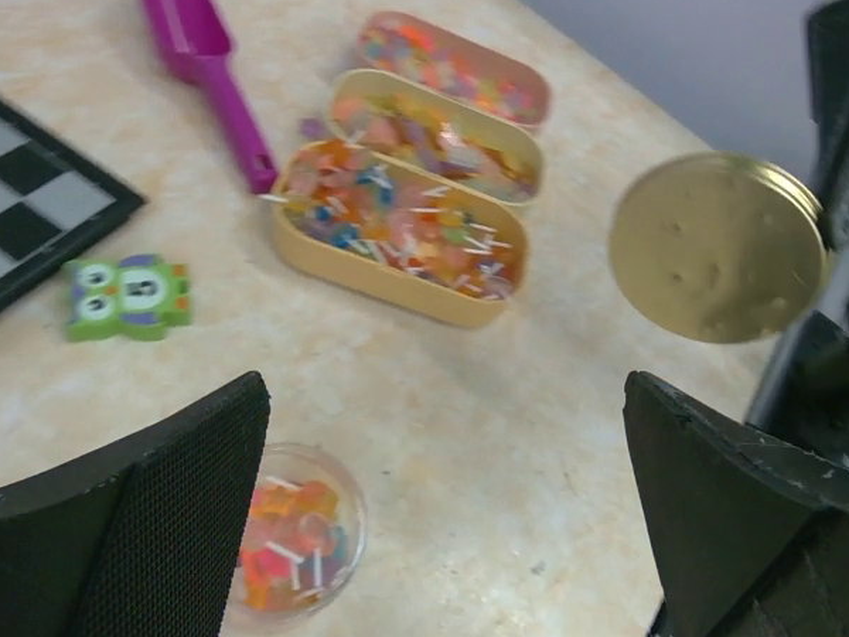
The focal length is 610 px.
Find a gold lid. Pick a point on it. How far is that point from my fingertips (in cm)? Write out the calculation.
Where the fingertips would meet: pixel (445, 388), depth ≈ 14.9 cm
Gold lid: pixel (716, 244), depth ≈ 23.7 cm
Forward = object depth - fingertip depth = 23.7 - 14.9 = 8.8 cm
Right of the fingertips ≈ 10.5 cm
Down from the fingertips ≈ -4.4 cm
Straight-line distance = sqrt(forward^2 + right^2 + down^2) = sqrt(8.8^2 + 10.5^2 + (-4.4)^2) = 14.4 cm
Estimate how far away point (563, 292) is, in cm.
51.8
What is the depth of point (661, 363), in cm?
51.1
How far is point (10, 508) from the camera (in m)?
0.07
